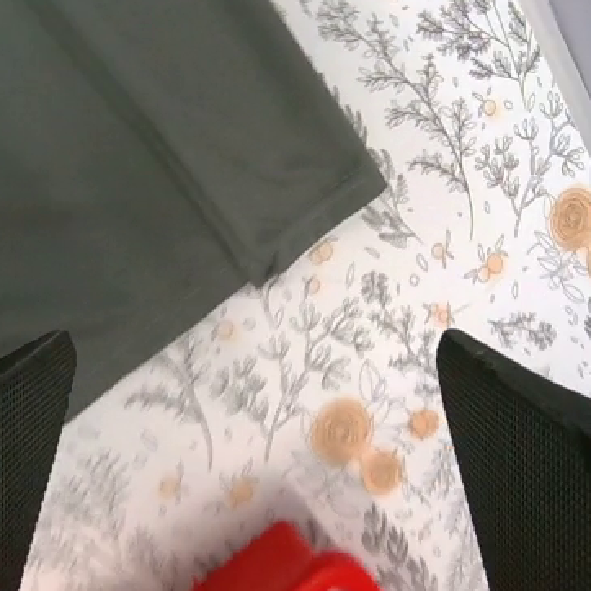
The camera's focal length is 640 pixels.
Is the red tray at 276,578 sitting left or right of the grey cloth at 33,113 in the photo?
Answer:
Right
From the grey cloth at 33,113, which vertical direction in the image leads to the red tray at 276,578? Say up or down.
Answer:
Down
